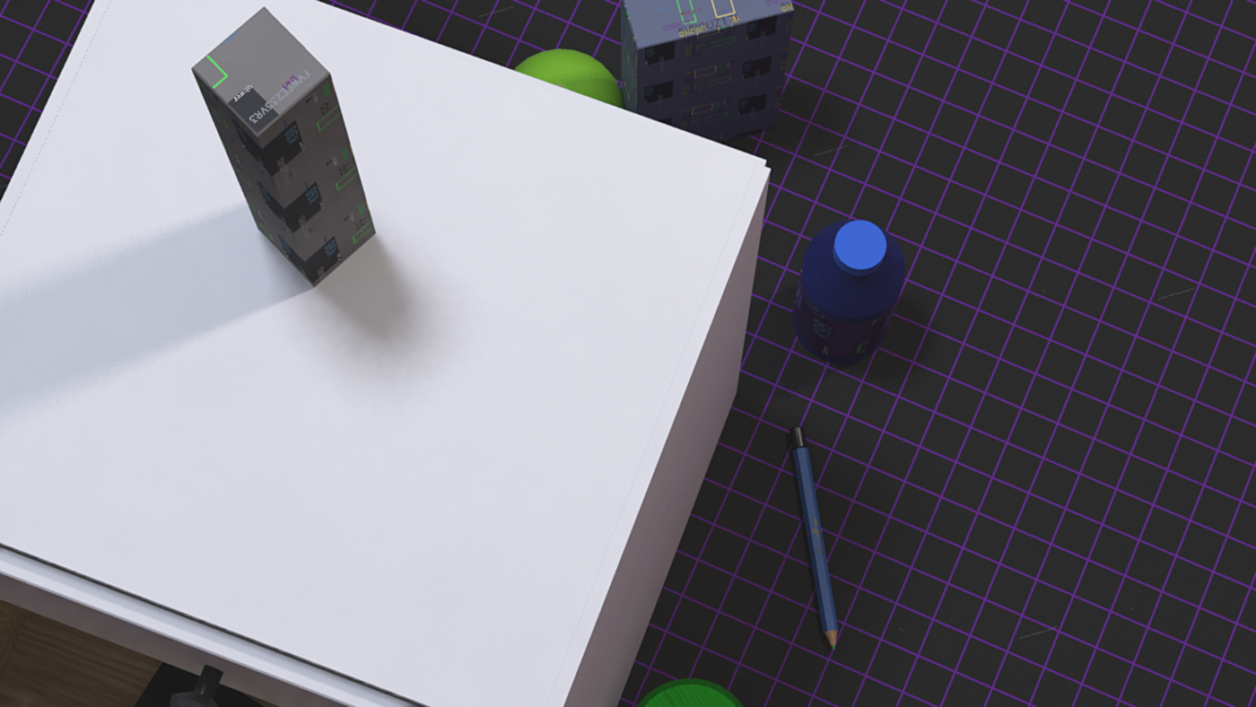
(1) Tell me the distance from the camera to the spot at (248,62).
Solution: Roughly 1.07 m.
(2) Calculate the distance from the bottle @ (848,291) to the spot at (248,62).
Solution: They're about 0.58 m apart.
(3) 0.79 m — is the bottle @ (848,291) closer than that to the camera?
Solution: no
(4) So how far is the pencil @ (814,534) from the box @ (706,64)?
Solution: That's roughly 0.30 m.
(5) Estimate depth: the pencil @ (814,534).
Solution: Somewhere near 1.64 m.
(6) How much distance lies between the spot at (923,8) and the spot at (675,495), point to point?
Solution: Estimated: 0.46 m.
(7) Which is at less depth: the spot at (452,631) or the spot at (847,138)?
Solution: The spot at (452,631).
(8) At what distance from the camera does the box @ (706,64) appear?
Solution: Around 1.58 m.
